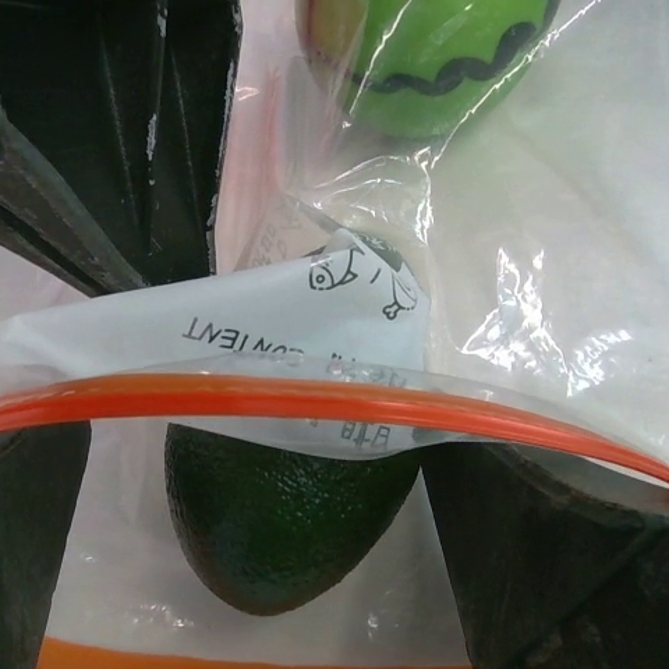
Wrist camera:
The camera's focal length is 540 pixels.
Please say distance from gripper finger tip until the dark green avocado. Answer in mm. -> Close to 48 mm.
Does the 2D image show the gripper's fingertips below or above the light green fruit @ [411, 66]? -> In the 2D image, the gripper's fingertips are below the light green fruit @ [411, 66].
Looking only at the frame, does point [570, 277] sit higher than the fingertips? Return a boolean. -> True.
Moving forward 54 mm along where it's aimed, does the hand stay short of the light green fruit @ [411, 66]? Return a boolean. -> True
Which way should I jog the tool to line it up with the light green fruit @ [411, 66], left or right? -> The light green fruit @ [411, 66]? right.
